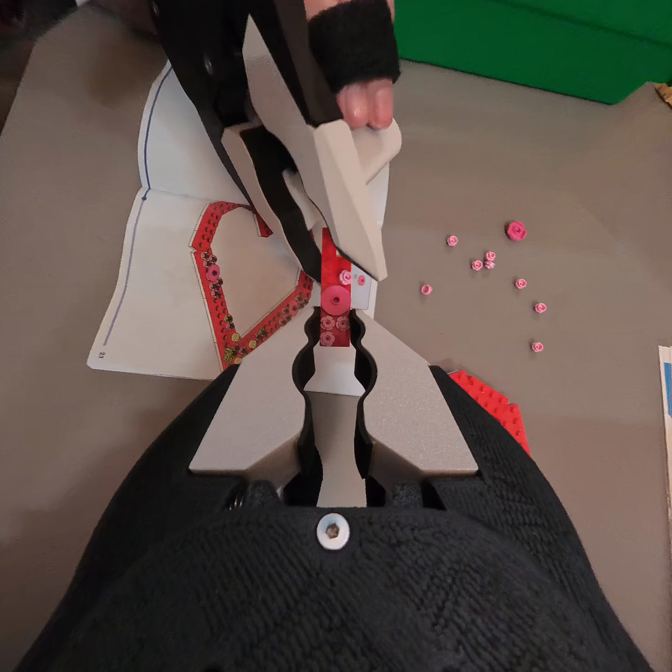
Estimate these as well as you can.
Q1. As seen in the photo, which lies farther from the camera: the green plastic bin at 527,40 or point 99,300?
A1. The farther one is the green plastic bin at 527,40.

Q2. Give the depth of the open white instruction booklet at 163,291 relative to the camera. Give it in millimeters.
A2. Depth: 185 mm.

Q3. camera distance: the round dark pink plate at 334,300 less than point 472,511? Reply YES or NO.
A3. NO

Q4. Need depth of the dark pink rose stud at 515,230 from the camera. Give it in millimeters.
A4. Close to 226 mm.

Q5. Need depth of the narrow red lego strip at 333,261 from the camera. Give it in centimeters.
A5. I'd estimate 15.0 cm.

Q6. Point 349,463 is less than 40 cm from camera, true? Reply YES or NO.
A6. YES

